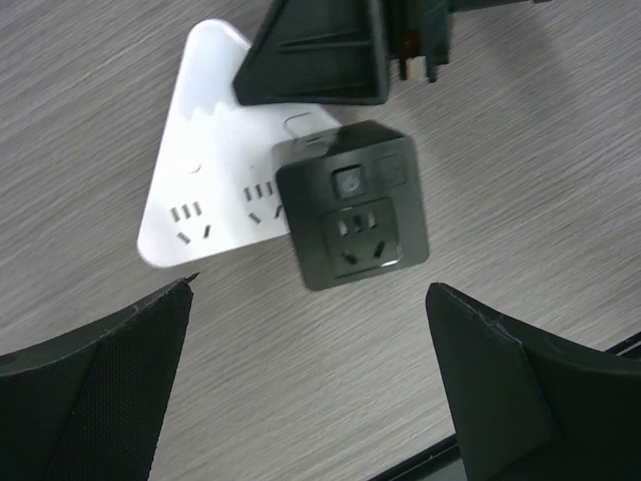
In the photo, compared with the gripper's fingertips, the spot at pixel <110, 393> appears lower.
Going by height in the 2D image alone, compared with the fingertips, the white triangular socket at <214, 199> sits higher.
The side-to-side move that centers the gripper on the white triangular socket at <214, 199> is 54 millimeters to the left.
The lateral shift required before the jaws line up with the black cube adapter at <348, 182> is 14 millimeters to the right.
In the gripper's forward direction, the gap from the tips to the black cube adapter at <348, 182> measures 39 millimeters.
